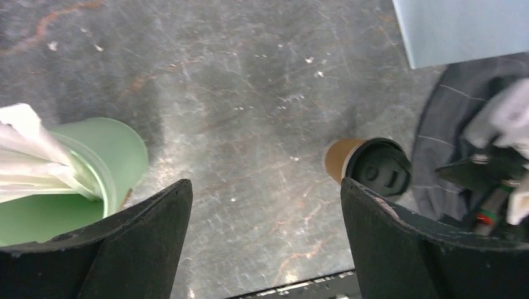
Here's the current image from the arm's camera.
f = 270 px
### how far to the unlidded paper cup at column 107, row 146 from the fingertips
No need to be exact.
Roughly 181mm.

